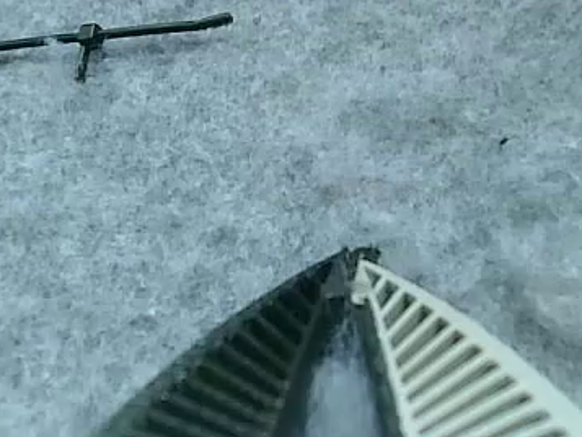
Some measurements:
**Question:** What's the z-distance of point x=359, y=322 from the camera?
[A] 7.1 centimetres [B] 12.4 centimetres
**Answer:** [B] 12.4 centimetres

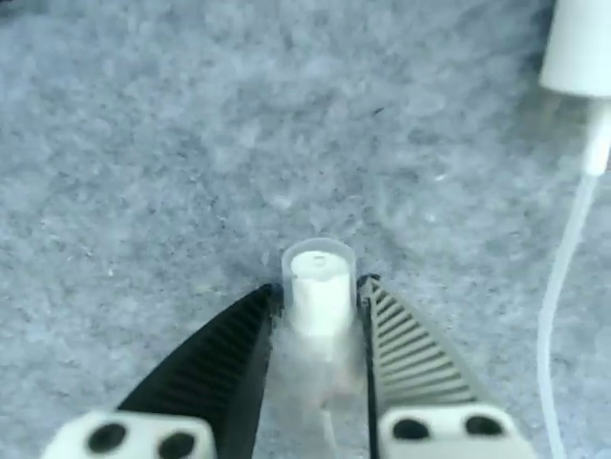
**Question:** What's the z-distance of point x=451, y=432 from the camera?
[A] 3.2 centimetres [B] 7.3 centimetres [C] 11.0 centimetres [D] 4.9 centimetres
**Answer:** [B] 7.3 centimetres

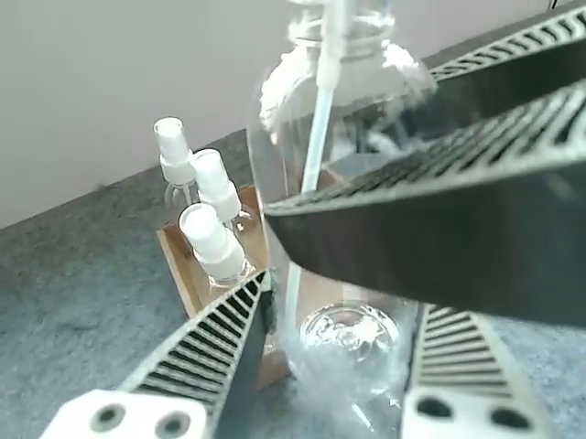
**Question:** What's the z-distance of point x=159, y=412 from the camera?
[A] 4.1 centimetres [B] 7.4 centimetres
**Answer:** [B] 7.4 centimetres

